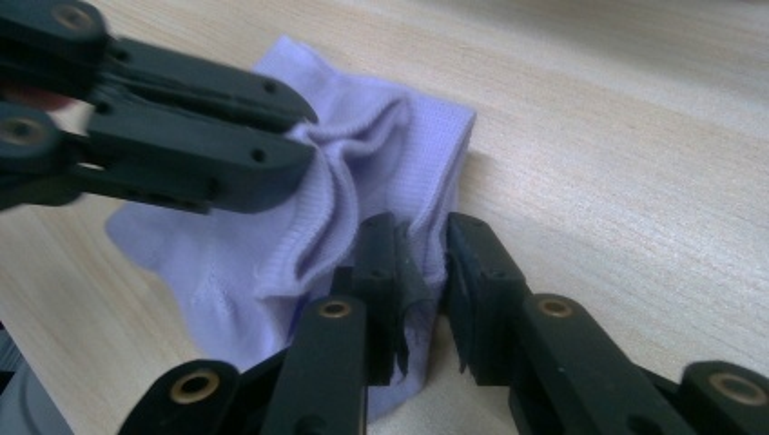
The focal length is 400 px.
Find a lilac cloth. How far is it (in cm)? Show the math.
Position in the image: (390, 135)
Edge pixels: (197, 339), (426, 97)
Apparent size = sqrt((426 - 197)^2 + (339 - 97)^2) = 333 px
Real size: about 8.8 cm
Depth = focal length * real size / apparent size = 400 * 8.8 / 333 = 10.6 cm
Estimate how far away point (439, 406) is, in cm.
10.5
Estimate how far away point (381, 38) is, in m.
0.141
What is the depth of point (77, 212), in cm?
17.8
